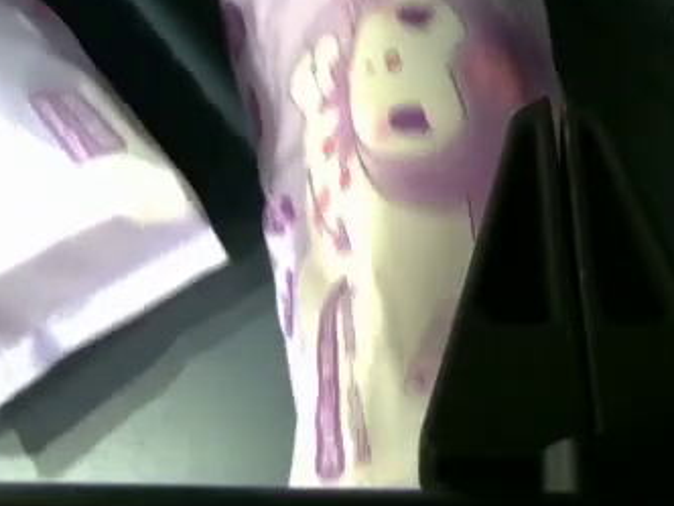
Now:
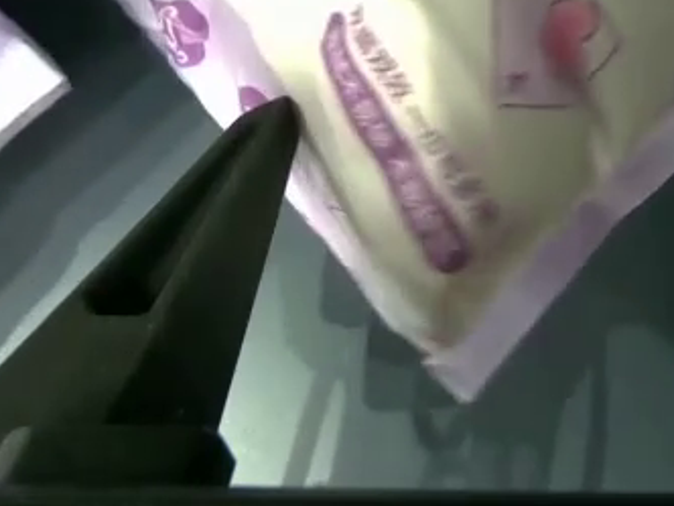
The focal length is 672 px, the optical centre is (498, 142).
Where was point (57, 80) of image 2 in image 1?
[224, 257]
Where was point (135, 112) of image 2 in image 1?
[253, 271]
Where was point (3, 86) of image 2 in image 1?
[190, 258]
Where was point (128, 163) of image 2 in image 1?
[238, 310]
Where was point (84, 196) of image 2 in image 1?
[199, 328]
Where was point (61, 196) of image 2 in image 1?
[183, 325]
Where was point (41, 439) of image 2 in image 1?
on the gripper
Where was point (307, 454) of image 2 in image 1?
out of view
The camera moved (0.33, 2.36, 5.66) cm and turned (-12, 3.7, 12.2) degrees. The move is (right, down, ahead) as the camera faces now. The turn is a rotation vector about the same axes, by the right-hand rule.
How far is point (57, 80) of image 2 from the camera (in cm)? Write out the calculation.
Same point in image 1: (224, 257)
Lens distortion: small
With the camera's turn undone = (224, 257) rotated by (12, -3.7, -12.2) degrees = (195, 177)
Disparity in x = 195 - 57 = 138 px
Pixels from centre = 195 - 498 = -303 px
Depth = (focal length · move right - pixels from centre · move ahead) / disparity = (672 · 0.33 - (-303) · 5.66) / 138 = (221.76 - (-1714.98)) / 138 = 1936.74 / 138 = 14.0 cm
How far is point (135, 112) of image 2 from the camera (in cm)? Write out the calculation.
Same point in image 1: (253, 271)
Lens distortion: small
With the camera's turn undone = (253, 271) rotated by (12, -3.7, -12.2) degrees = (228, 184)
Disparity in x = 228 - 135 = 93 px
Pixels from centre = 228 - 498 = -270 px
Depth = (focal length · move right - pixels from centre · move ahead) / disparity = (672 · 0.33 - (-270) · 5.66) / 93 = (221.76 - (-1528.2)) / 93 = 1749.96 / 93 = 18.8 cm
